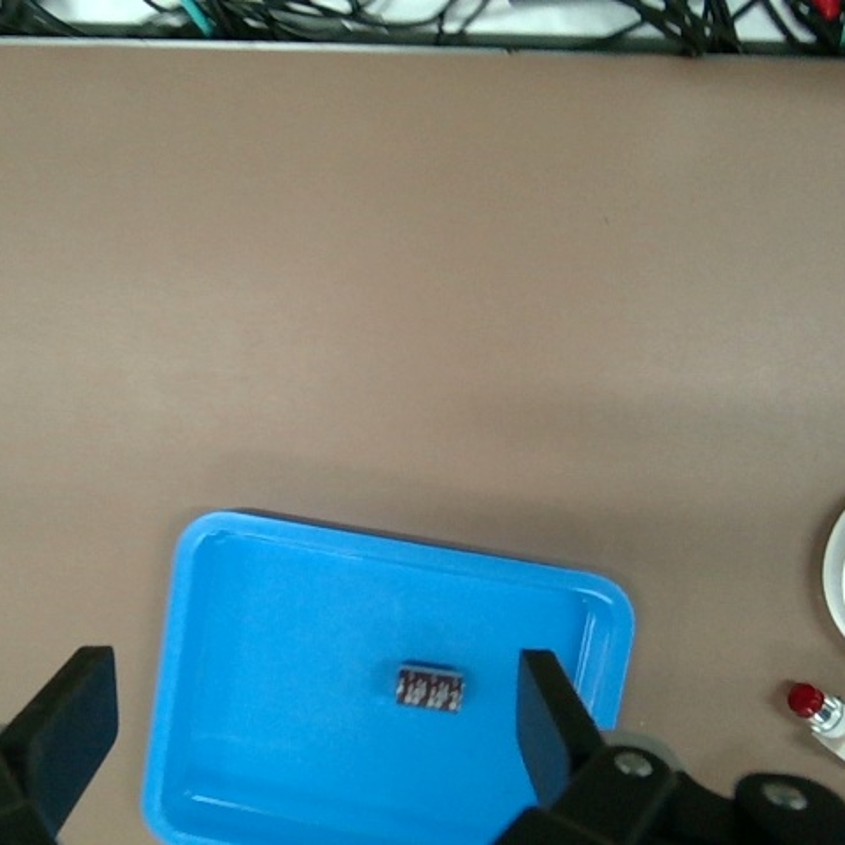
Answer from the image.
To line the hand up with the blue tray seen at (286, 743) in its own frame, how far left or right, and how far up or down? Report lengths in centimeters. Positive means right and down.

-4.8, 21.4

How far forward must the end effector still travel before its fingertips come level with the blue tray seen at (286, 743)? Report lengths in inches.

13.7

